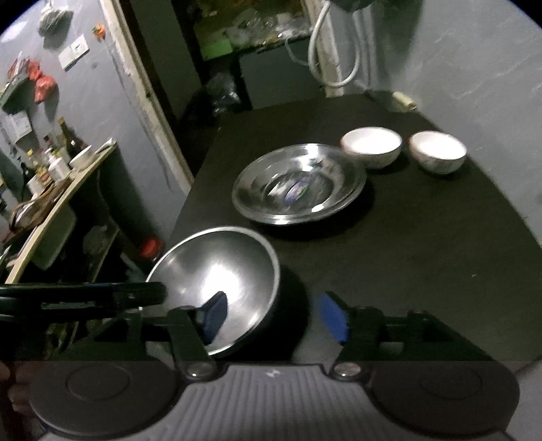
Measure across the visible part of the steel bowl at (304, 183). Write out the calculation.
True size ~ 16.5 cm
Edges: (232, 195), (365, 173)
Size in pixels = sqrt((365 - 232)**2 + (195 - 173)**2) = 135 px
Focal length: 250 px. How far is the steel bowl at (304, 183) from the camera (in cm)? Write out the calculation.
Depth = focal length * true size / size in pixels = 250 * 16.5 / 135 = 30.6 cm
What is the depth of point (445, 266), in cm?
20.1
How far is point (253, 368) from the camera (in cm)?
5.5
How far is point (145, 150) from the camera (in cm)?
95.8
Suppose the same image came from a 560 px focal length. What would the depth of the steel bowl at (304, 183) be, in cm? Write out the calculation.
Depth = focal length * true size / size in pixels = 560 * 16.5 / 135 = 68.4 cm
